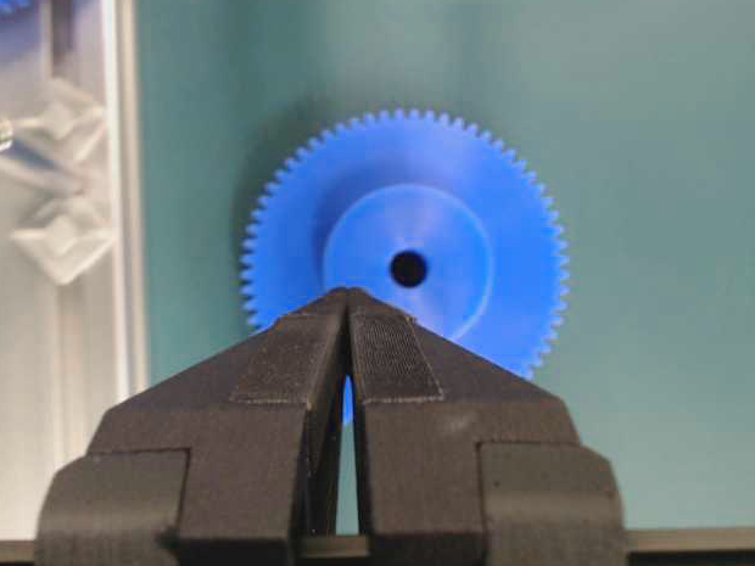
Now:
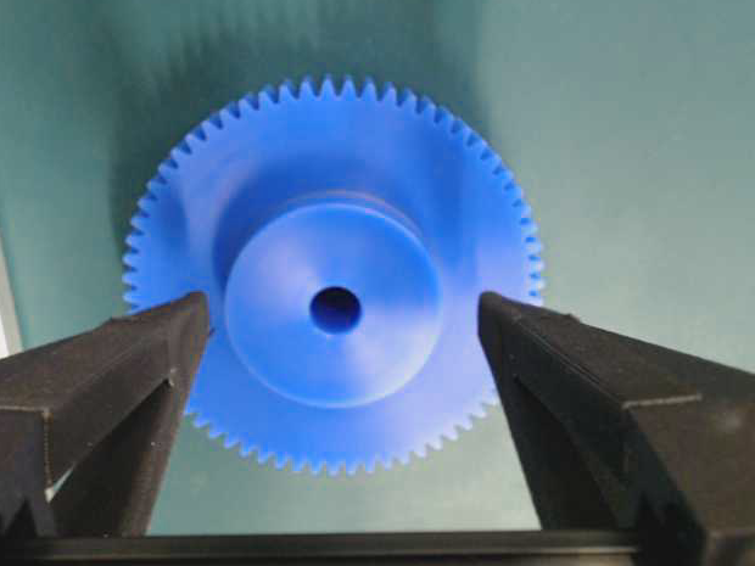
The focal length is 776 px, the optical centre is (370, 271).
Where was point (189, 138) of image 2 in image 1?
[299, 152]
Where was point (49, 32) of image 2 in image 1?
[202, 91]
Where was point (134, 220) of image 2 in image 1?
[255, 212]
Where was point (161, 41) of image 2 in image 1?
[280, 98]
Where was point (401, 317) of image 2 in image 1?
[461, 274]
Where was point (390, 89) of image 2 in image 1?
[445, 115]
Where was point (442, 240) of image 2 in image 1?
[489, 222]
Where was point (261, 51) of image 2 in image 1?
[350, 104]
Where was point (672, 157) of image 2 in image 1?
[655, 177]
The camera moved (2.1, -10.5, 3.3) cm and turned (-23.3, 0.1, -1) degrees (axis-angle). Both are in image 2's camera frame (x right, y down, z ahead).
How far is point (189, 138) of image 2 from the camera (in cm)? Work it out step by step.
In image 1: (299, 152)
Lens distortion: small
With the camera's turn undone = (299, 152) rotated by (23.3, -0.1, 1) degrees = (291, -216)
Disparity in y = -216 - 138 = -354 px
Pixels from centre = -216 - 271 = -487 px
Depth = (focal length · move down - pixels from centre · move ahead) / disparity = (776 · (-10.5) - (-487) · 3.3) / (-354) = (-8148 - (-1607.1)) / (-354) = -6540.9 / (-354) = 18.5 cm
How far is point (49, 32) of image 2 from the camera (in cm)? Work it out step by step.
In image 1: (202, 91)
Lens distortion: small
With the camera's turn undone = (202, 91) rotated by (23.3, -0.1, 1) degrees = (172, -304)
Disparity in y = -304 - 32 = -336 px
Pixels from centre = -304 - 271 = -575 px
Depth = (focal length · move down - pixels from centre · move ahead) / disparity = (776 · (-10.5) - (-575) · 3.3) / (-336) = (-8148 - (-1897.5)) / (-336) = -6250.5 / (-336) = 18.6 cm
